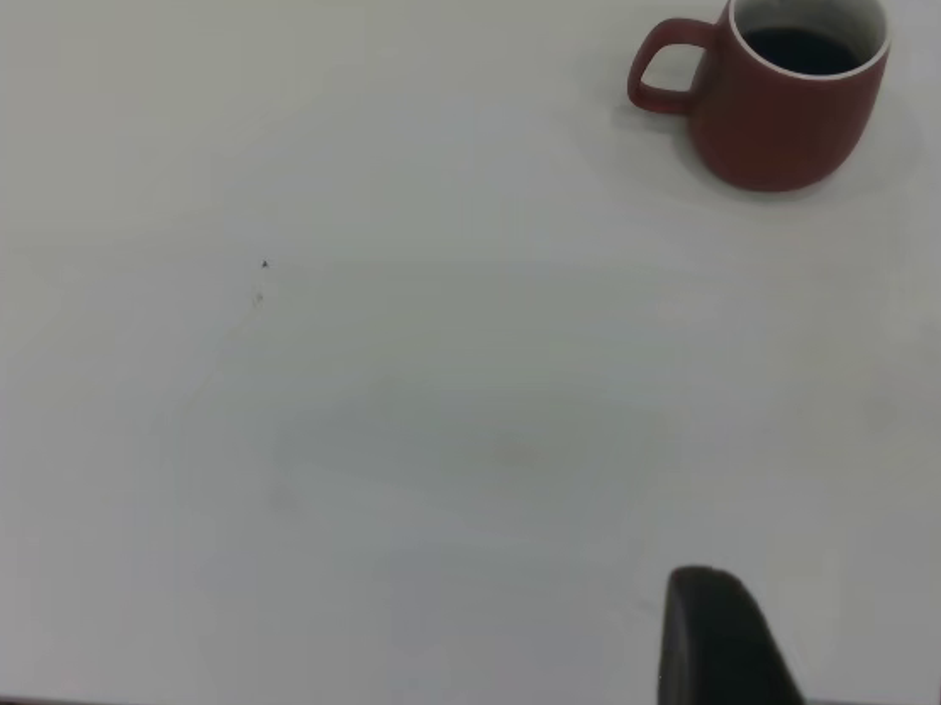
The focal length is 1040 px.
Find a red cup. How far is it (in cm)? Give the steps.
Position in the image: (780, 88)
Endpoints: (628, 88), (879, 88)
Size in the image = 879 - 628 = 251 px
Real size ≈ 13.7 cm
Depth = focal length · real size / size in the image = 1040 · 13.7 / 251 = 56.8 cm
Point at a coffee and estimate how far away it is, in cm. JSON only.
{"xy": [801, 49], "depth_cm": 57.9}
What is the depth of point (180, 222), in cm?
59.6
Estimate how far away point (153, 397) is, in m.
0.545
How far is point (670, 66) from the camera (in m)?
0.638
